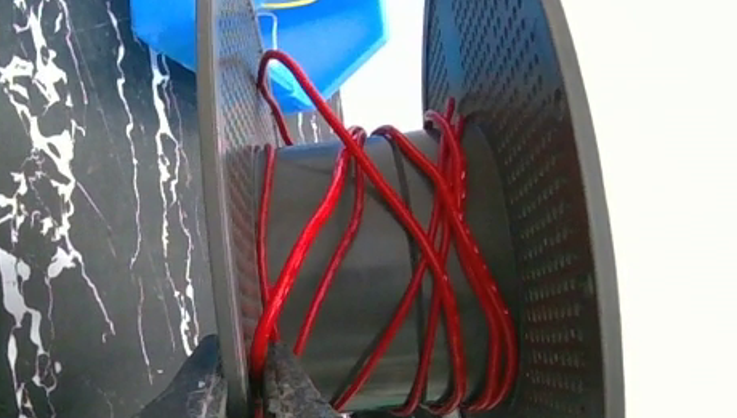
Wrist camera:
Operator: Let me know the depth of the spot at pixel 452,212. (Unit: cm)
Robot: approx. 18.7 cm
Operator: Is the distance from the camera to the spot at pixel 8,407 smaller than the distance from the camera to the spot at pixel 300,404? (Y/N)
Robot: N
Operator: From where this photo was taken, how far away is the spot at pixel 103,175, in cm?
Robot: approx. 32.4 cm
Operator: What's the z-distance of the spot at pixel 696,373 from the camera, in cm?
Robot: approx. 71.5 cm
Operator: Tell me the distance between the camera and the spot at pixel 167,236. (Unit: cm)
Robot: approx. 37.4 cm
